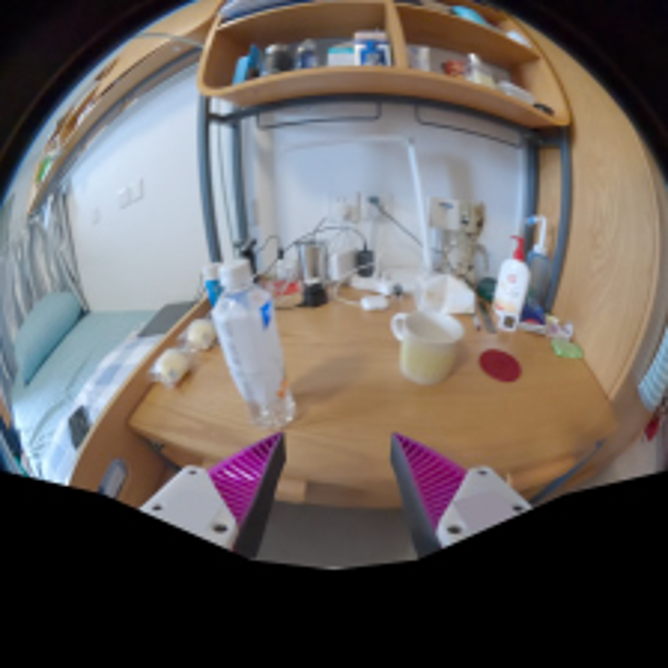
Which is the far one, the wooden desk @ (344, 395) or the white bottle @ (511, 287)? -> the white bottle
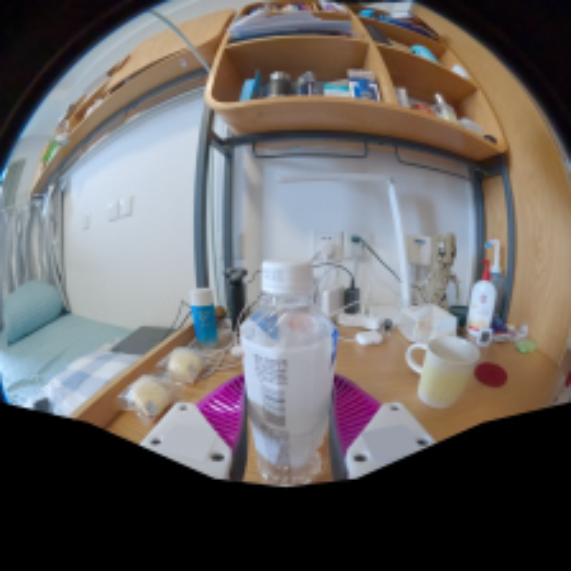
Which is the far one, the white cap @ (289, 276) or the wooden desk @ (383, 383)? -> the wooden desk
